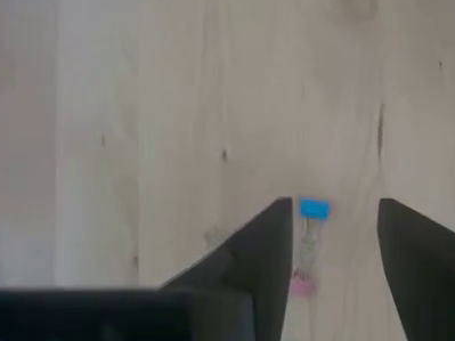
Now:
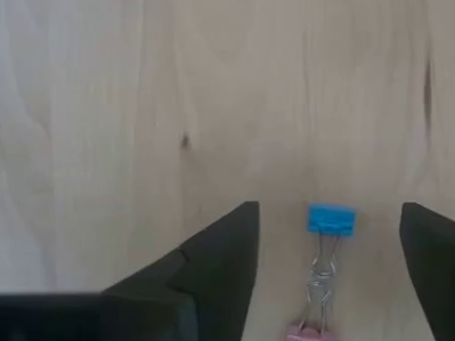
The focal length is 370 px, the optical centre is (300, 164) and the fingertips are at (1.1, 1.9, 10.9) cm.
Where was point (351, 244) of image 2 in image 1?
[326, 224]
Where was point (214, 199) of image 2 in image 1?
[241, 193]
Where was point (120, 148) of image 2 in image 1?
[182, 157]
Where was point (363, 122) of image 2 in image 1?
[337, 146]
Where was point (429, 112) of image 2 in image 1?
[380, 141]
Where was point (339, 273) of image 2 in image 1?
[318, 242]
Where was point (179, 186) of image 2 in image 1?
[219, 183]
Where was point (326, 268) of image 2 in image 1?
[311, 239]
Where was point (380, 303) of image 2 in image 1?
[344, 262]
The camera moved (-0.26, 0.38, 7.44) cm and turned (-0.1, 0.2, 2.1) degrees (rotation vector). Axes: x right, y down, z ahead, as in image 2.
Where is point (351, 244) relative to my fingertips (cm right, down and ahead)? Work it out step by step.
Same point in image 1: (326, 224)
Lens distortion: small
Corrected for the turn = (326, 224) rotated by (0.1, -0.2, -2.1) degrees = (327, 222)
Parallax in x = 327 - 351 = -24 px
Pixels from centre = 327 - 300 = 27 px
Depth = (focal length × move right - pixels from centre × move ahead) / parallax = (370 × (-0.26) - 27 × 7.44) / (-24) = (-96.2 - 200.88) / (-24) = -297.08 / (-24) = 12.4 cm
Right of the camera = (x - centre x) × depth / focal length = (351 - 300) × 12.4 / 370 = 1.7 cm
Down from the camera = (y - centre y) × depth / focal length = (244 - 164) × 12.4 / 370 = 2.7 cm
From the fingertips = (right, down, depth) - fingertips = (1.7, 2.7, 12.4) - (1.1, 1.9, 10.9) = (0.6, 0.8, 1.5) cm
Would closing now pinch that exact spot? maybe
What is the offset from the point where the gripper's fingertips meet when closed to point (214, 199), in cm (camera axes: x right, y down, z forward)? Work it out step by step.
Same point in image 1: (241, 193)
Lens distortion: small
Corrected for the turn = (241, 193) rotated by (0.1, -0.2, -2.1) degrees = (241, 195)
Parallax in x = 241 - 214 = 27 px
Pixels from centre = 241 - 300 = -59 px
Depth = (focal length × move right - pixels from centre × move ahead) / parallax = (370 × (-0.26) - (-59) × 7.44) / 27 = (-96.2 - (-438.96)) / 27 = 342.76 / 27 = 12.7 cm
Right of the camera = (x - centre x) × depth / focal length = (214 - 300) × 12.7 / 370 = -3.0 cm
Down from the camera = (y - centre y) × depth / focal length = (199 - 164) × 12.7 / 370 = 1.2 cm
From the fingertips = (right, down, depth) - fingertips = (-3.0, 1.2, 12.7) - (1.1, 1.9, 10.9) = (-4.1, -0.7, 1.8) cm
Would closing now pinch that exact spot? no
